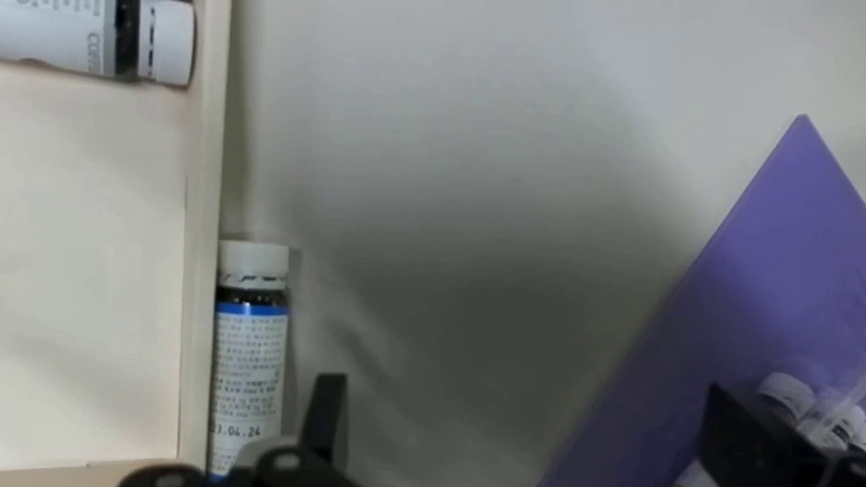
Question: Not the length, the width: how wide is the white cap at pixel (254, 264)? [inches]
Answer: 0.6

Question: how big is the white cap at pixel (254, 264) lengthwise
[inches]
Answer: 0.8

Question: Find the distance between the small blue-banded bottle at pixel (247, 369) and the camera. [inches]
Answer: 8.1

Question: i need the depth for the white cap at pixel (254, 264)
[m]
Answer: 0.202

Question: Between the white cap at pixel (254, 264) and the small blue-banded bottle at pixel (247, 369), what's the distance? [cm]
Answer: 3.3

